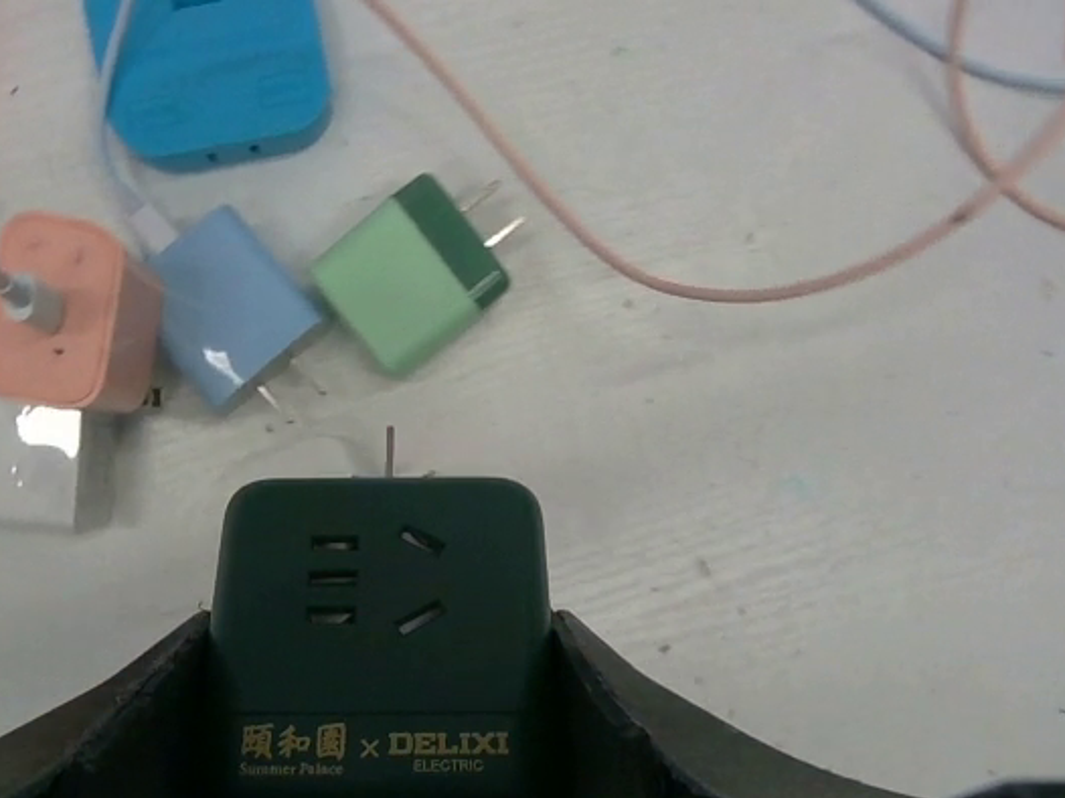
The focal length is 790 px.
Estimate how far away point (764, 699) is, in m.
0.260
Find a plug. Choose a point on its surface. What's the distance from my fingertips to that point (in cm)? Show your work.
Where the fingertips would meet: at (388, 623), depth ≈ 14.8 cm
Plug: at (412, 274), depth ≈ 21.8 cm
Ahead = object depth − fingertip depth = 21.8 − 14.8 = 7.0 cm
Right of the fingertips ≈ 0.3 cm
Down from the fingertips ≈ -8.5 cm
Total distance = √(ahead² + right² + down²) = √(7.0² + 0.3² + (-8.5)²) = 11.0 cm
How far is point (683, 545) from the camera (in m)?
0.255
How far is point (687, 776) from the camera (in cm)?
7.3
